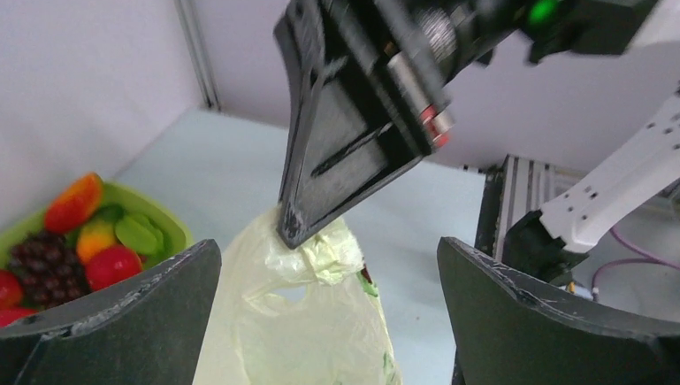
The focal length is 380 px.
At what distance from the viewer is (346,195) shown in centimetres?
19.1

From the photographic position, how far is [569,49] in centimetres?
23.4

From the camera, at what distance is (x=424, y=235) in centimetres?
66.3

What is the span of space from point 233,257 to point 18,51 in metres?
0.597

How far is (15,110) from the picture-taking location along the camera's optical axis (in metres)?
0.564

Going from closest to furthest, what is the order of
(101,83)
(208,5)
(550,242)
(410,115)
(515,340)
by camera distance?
1. (515,340)
2. (410,115)
3. (550,242)
4. (101,83)
5. (208,5)

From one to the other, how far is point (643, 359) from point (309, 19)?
0.568ft

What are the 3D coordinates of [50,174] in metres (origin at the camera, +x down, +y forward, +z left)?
(-0.031, 0.640, 0.499)

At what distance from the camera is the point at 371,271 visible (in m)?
0.615

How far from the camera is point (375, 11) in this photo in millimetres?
185

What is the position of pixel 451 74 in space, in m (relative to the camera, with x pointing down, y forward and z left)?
(-0.066, 0.216, -0.063)

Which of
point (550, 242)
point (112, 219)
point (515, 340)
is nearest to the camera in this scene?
point (515, 340)

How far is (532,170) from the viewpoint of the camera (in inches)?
30.35

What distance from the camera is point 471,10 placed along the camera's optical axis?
0.689 ft

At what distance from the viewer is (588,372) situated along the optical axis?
0.206 ft

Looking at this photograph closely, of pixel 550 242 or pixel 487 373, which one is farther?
pixel 550 242

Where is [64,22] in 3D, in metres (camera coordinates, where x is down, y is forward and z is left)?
(-0.273, 0.600, 0.443)

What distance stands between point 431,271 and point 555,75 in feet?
1.314

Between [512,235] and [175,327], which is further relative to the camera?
[512,235]

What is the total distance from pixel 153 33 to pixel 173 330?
0.829 meters

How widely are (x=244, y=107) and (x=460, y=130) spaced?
1.744ft

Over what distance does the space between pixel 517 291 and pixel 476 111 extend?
28.59 inches

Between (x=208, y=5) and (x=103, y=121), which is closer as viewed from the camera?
(x=103, y=121)
